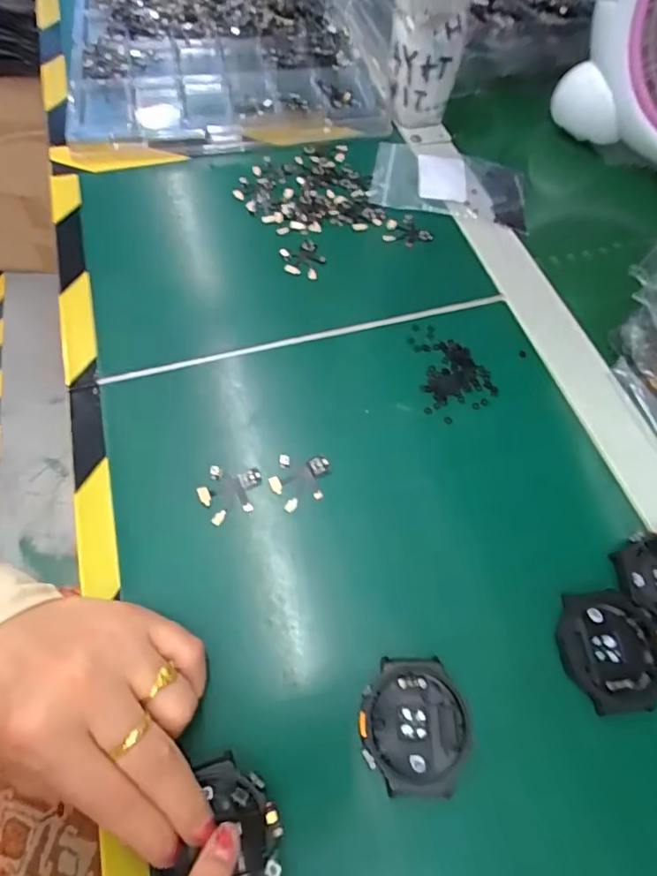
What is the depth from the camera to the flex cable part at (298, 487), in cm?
28.2
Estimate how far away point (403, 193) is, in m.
0.417
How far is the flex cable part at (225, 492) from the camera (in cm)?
27.7
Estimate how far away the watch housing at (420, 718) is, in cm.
22.5
